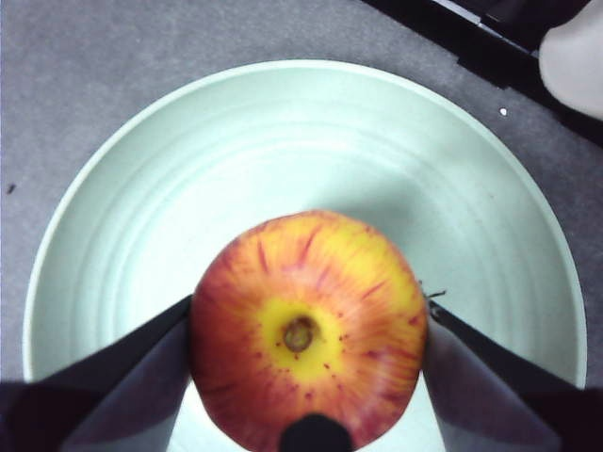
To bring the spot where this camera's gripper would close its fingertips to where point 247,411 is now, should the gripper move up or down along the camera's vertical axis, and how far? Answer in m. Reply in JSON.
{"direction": "down", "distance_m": 0.018}

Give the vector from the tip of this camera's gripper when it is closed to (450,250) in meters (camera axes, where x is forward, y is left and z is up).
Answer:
(0.040, -0.058, 0.015)

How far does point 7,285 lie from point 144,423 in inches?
5.46

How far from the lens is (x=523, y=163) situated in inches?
7.10

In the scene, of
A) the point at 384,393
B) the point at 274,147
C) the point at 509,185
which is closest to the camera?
the point at 384,393

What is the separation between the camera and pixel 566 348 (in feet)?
0.494

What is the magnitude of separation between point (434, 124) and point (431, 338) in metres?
0.087

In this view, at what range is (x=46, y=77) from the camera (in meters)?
0.202

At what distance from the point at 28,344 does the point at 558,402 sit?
0.553ft

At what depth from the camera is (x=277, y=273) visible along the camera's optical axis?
0.103 meters

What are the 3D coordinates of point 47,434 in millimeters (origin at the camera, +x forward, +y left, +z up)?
(63, 39, -31)

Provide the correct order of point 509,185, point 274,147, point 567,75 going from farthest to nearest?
point 274,147 → point 509,185 → point 567,75

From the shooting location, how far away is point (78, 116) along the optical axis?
0.198 meters

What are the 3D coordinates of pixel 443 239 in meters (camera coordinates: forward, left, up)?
(0.175, -0.055, -0.006)

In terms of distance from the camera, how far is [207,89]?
0.173 m

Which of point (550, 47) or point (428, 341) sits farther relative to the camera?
point (550, 47)

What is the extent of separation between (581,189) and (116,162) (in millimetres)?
190

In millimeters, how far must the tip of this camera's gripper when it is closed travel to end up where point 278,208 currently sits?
61

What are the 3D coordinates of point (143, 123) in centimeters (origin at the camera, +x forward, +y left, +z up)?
(17.1, 6.6, 4.0)

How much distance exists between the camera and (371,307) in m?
0.102

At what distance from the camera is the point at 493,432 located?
0.289ft

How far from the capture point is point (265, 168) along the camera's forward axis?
0.606 feet

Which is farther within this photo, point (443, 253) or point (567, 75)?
point (443, 253)

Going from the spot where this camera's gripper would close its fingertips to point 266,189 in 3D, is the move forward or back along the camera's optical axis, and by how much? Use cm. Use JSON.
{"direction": "forward", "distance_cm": 5.1}

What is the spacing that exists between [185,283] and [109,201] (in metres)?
0.044

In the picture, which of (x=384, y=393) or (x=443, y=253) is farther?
(x=443, y=253)
